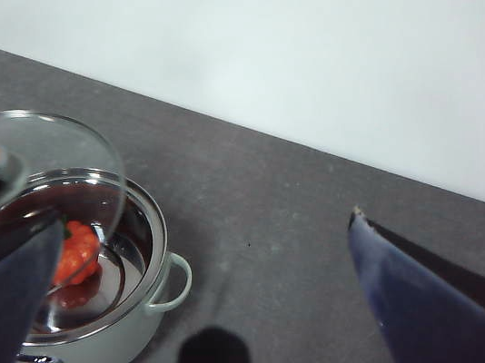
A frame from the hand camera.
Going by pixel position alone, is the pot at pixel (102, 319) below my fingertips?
Yes.

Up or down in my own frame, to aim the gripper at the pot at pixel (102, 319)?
To aim directly at the pot at pixel (102, 319), the end effector must shift, in its own frame, down.

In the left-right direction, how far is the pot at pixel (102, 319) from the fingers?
The side-to-side move that centers the gripper on the pot at pixel (102, 319) is 10.4cm to the left.

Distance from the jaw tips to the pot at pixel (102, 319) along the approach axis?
The forward distance from the fingertips along the tool axis to the pot at pixel (102, 319) is 20.3cm.

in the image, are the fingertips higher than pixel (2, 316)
Yes.

